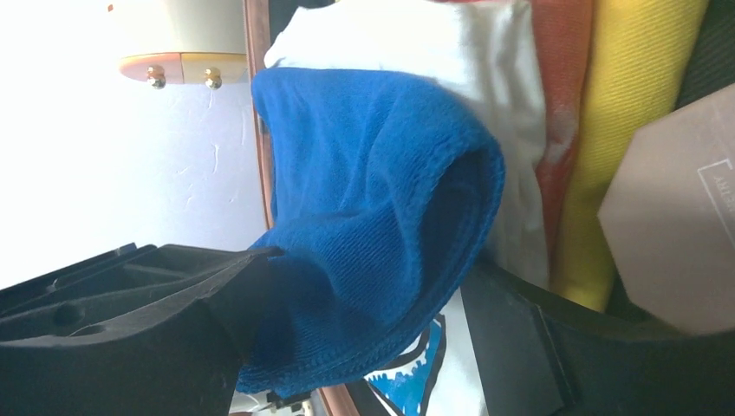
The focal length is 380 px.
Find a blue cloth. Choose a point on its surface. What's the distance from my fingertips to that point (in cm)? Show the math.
Where the fingertips would meet: at (363, 260), depth ≈ 14.9 cm
Blue cloth: at (389, 168), depth ≈ 10.4 cm
Forward = object depth - fingertip depth = 10.4 - 14.9 = -4.5 cm
Right of the fingertips ≈ 0.8 cm
Down from the fingertips ≈ -3.1 cm
Straight-line distance = √(forward² + right² + down²) = √((-4.5)² + 0.8² + (-3.1)²) = 5.5 cm
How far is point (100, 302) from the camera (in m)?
0.142
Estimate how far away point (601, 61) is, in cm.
11.2
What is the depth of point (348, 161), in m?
0.186
